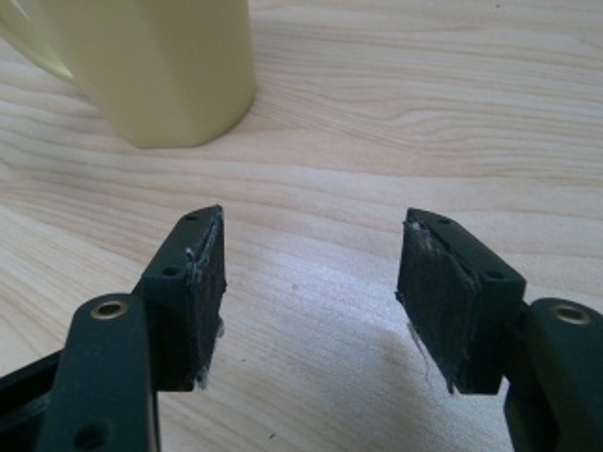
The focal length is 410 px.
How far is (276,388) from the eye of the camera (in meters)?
0.118

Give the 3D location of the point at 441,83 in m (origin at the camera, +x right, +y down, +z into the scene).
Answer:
(0.063, -0.064, 0.187)

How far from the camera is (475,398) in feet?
0.367

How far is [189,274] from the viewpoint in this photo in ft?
0.241

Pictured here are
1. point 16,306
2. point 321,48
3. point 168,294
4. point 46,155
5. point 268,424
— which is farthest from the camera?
point 321,48

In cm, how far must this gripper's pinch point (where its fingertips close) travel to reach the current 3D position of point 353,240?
3.5

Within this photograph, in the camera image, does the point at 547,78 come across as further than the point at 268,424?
Yes

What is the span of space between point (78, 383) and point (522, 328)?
7.0cm

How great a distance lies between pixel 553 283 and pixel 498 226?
0.079ft

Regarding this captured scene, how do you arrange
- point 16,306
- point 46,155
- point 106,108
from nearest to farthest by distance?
1. point 16,306
2. point 106,108
3. point 46,155

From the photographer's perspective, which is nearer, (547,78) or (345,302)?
(345,302)

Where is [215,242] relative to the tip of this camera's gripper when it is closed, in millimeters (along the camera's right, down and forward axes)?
(-23, -3, -19)

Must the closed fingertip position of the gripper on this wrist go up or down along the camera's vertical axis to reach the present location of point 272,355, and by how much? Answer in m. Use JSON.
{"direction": "down", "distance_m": 0.033}

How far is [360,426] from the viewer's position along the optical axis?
0.362 feet

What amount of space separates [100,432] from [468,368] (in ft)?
0.204

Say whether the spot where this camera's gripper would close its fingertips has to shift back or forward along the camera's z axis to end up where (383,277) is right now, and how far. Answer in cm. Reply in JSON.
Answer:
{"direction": "forward", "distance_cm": 2.2}

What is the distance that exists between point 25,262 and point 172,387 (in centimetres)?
11.3

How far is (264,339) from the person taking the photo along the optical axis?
0.127 m

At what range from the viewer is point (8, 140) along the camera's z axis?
0.654 ft

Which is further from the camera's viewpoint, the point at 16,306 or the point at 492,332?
the point at 16,306

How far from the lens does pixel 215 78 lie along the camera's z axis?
0.159 m

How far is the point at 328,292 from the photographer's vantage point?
0.439 ft

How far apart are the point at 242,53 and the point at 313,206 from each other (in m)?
0.070

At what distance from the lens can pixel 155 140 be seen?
0.579 ft

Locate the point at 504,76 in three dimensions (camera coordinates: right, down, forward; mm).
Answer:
(90, -67, 186)

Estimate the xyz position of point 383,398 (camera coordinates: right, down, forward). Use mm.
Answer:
(22, 48, 114)

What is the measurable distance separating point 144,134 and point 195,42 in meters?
0.051
